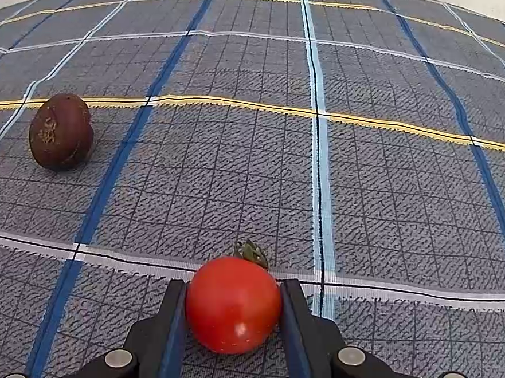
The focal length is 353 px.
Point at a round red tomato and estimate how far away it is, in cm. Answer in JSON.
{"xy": [233, 304], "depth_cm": 10.1}
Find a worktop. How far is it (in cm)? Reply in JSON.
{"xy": [406, 185], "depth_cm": 16.2}
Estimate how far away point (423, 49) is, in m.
0.264
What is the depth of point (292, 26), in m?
0.285
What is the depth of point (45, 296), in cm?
12.9
